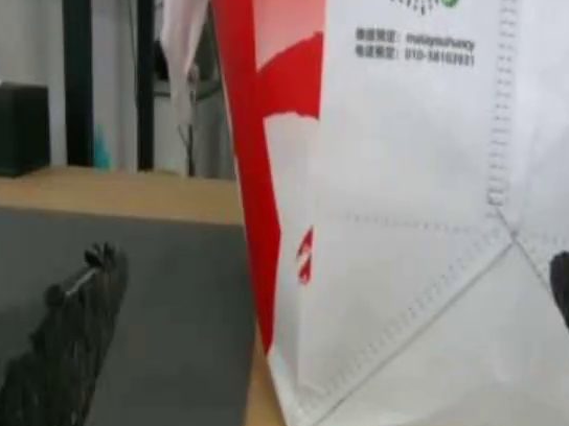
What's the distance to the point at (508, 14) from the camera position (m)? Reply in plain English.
The point at (508, 14) lies at roughly 0.247 m from the camera.
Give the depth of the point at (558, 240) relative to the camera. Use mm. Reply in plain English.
From where the picture was taken, the point at (558, 240) is about 247 mm away.
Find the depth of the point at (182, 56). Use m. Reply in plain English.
The camera sees the point at (182, 56) at a depth of 0.371 m.
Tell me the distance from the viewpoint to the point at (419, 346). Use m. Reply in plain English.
Measured from the camera, the point at (419, 346) is 0.257 m away.
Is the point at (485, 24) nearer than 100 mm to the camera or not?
no
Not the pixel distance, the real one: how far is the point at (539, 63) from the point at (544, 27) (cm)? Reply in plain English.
In the real scene, the point at (539, 63) and the point at (544, 27) are separated by 1.3 cm, point to point.
